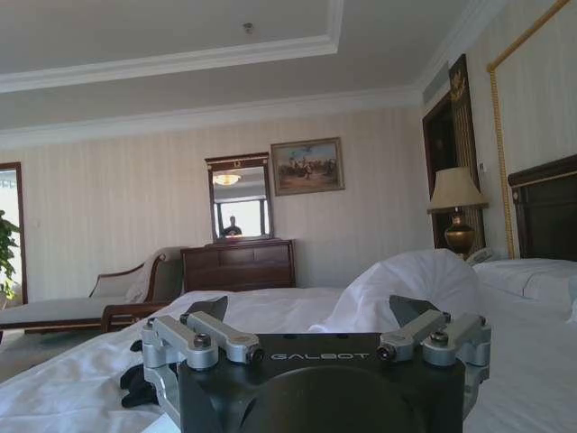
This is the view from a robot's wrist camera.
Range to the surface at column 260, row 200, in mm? Somewhere near 4040 mm.
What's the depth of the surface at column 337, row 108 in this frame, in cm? It's about 403.8 cm away.
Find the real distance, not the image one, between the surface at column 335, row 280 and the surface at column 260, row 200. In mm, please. Approximately 1232 mm.
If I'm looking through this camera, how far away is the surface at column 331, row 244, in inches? I'd estimate 157.4 in.
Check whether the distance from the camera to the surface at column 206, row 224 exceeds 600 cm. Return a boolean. false
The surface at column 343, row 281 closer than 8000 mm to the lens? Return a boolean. true
